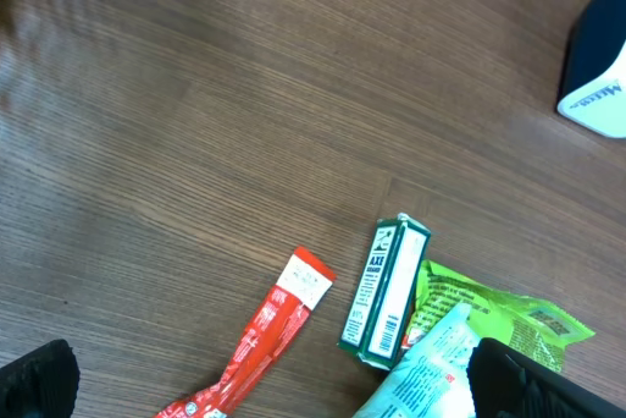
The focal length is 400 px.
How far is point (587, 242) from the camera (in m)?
0.350
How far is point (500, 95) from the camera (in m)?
0.342
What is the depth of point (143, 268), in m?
0.248
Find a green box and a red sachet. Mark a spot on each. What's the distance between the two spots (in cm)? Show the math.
Green box: pixel (376, 324), depth ≈ 24.9 cm
Red sachet: pixel (192, 417), depth ≈ 23.6 cm
Gap in the image plane ≈ 12.5 cm
Depth gap = 24.9 − 23.6 = 1.3 cm
Straight-line distance = √(gap in the image plane² + depth gap²) = √(12.5² + 1.3²) = 12.6 cm
